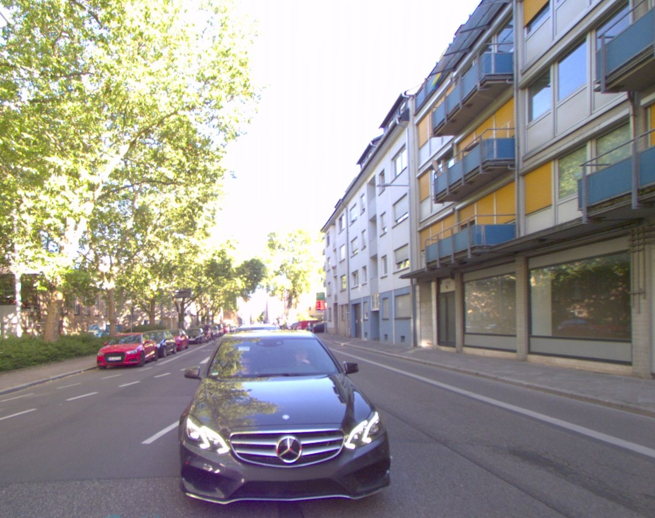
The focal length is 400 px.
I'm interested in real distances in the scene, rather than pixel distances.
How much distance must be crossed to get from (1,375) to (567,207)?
18328 mm

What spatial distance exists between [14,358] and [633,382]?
18.4 meters

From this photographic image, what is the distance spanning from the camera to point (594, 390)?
9.62 m

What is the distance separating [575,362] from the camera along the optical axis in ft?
40.1

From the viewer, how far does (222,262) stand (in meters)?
39.9

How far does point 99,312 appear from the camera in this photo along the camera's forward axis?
56955mm

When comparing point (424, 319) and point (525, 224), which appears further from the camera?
point (424, 319)

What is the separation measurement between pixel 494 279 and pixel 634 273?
565 centimetres

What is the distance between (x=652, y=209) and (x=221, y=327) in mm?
53418

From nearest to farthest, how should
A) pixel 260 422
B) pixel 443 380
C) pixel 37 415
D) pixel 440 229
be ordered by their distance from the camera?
pixel 260 422, pixel 37 415, pixel 443 380, pixel 440 229

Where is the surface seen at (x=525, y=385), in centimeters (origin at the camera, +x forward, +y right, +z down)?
(1074, 474, 318)

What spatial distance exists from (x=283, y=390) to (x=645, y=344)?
958 centimetres

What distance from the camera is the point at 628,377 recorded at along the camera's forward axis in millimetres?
10667

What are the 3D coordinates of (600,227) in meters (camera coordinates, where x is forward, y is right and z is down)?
(10.17, 5.62, -0.53)

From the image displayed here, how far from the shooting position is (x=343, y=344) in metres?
29.3

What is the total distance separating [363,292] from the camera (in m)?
33.2

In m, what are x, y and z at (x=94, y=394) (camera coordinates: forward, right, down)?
(9.27, -6.14, 3.48)

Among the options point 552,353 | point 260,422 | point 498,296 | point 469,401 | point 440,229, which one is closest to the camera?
point 260,422

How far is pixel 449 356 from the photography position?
57.1 feet

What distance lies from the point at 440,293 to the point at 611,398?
11.5 metres

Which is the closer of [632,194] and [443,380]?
[632,194]

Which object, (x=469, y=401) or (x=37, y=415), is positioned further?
(x=469, y=401)

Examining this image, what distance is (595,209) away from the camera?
1010 cm
